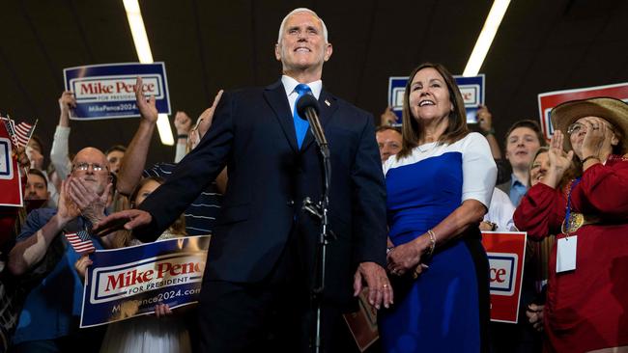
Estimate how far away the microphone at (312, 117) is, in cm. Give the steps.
Edge pixels: (304, 93), (324, 153)
Real size across the view: about 18.8 cm
Size in the image = sqrt((324 - 304)^2 + (153 - 93)^2) = 63 px
Focal length: about 760 px
Depth = focal length * real size / size in the image = 760 * 18.8 / 63 = 226.8 cm
